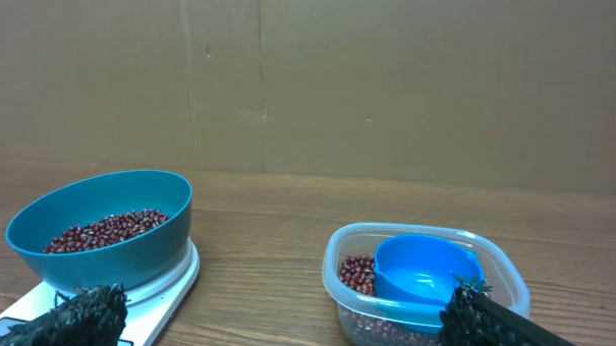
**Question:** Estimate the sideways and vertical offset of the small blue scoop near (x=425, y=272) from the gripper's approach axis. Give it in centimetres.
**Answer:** Right: 12.7 centimeters, down: 13.5 centimeters.

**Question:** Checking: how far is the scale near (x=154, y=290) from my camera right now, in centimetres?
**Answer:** 31.6 centimeters.

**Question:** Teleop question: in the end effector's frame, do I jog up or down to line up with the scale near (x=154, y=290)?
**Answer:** Down.

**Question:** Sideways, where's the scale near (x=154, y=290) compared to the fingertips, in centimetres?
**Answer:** Left: 13.0 centimeters.

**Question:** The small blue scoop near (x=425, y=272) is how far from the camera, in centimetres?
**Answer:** 30.9 centimeters.

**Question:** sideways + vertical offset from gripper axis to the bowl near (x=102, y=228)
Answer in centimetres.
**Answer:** Left: 21.3 centimeters, down: 13.2 centimeters.

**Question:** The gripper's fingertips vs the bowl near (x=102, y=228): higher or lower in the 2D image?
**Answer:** Lower.

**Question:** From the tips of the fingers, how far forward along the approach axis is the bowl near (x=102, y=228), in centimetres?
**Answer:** 24.3 centimeters.

